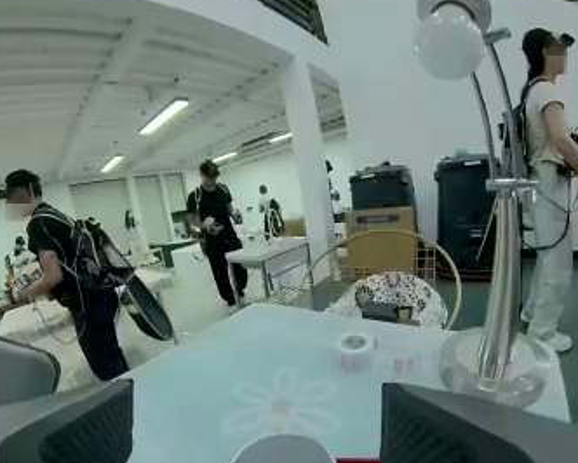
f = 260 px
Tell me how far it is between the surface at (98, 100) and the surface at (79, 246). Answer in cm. Between the surface at (98, 100) and the surface at (79, 246), the distance is 222.9 centimeters.
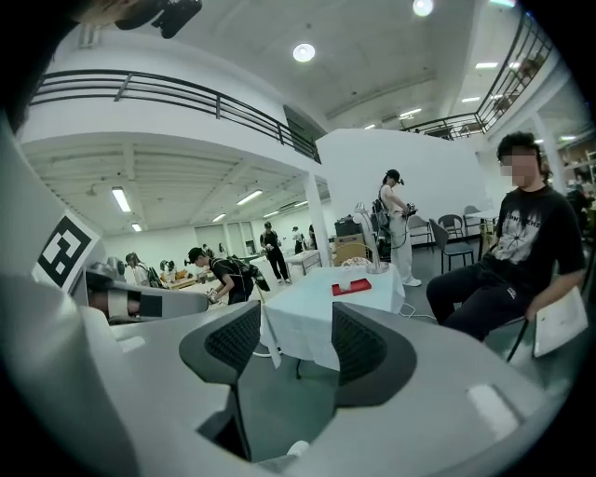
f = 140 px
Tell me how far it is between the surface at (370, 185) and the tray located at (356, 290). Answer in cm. Between the surface at (370, 185) and the tray located at (356, 290), the distance is 317.4 centimeters.
